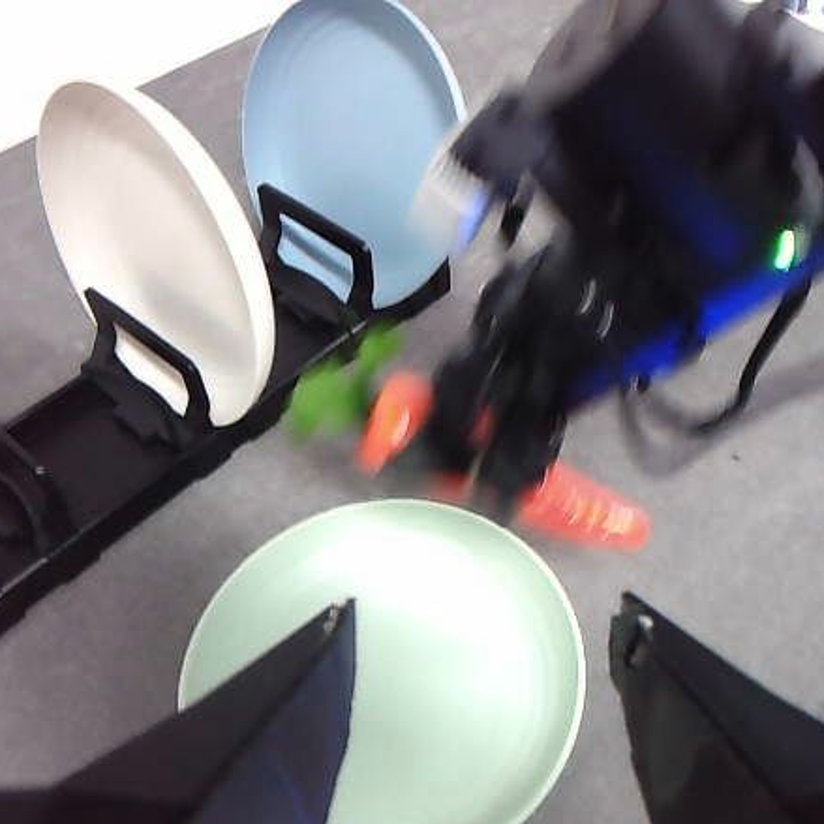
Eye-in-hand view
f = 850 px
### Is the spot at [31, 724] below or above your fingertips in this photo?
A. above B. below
B. below

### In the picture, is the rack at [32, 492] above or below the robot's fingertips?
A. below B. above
B. above

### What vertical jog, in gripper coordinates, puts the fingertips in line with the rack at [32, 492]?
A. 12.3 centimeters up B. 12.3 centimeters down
B. 12.3 centimeters down

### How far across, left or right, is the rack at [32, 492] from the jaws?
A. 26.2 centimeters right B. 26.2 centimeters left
B. 26.2 centimeters left

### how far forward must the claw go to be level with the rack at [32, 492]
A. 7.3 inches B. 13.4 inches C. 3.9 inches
B. 13.4 inches

